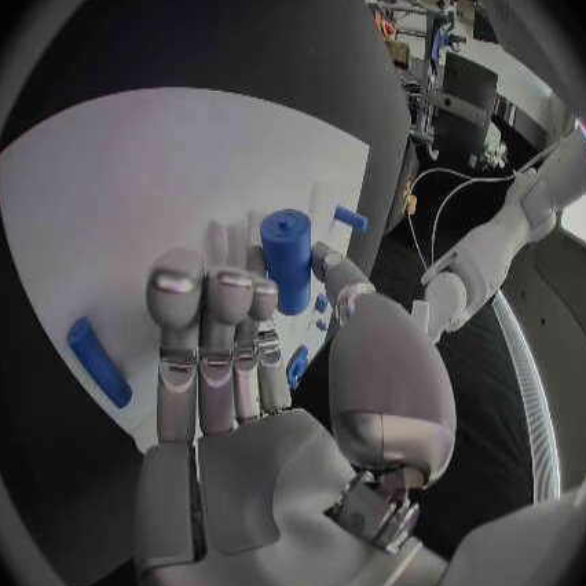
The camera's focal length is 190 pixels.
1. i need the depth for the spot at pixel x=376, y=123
252 millimeters
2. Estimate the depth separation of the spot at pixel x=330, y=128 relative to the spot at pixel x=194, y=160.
79 millimeters
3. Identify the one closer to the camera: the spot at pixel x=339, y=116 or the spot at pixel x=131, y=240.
the spot at pixel x=131, y=240
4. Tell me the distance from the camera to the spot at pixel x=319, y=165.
173 millimeters
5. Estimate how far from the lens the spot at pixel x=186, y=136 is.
76 millimeters
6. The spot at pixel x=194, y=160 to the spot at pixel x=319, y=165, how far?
127 millimeters
